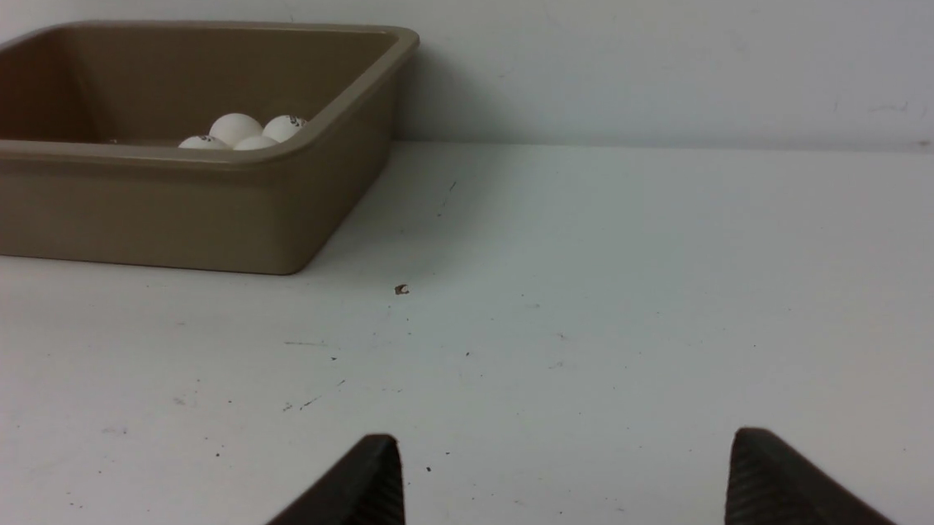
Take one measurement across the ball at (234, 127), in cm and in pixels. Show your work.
True size: about 3.1 cm
Edge pixels: (214, 136), (254, 120)
Size in the image = sqrt((254 - 214)^2 + (136 - 120)^2) = 43 px
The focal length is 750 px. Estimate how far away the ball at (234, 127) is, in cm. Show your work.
Depth = focal length * true size / size in the image = 750 * 3.1 / 43 = 54.1 cm
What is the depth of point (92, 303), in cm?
43.1
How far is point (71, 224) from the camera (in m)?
0.44
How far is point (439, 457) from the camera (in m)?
0.32
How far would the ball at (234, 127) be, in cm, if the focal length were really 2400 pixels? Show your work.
Depth = focal length * true size / size in the image = 2400 * 3.1 / 43 = 173.0 cm
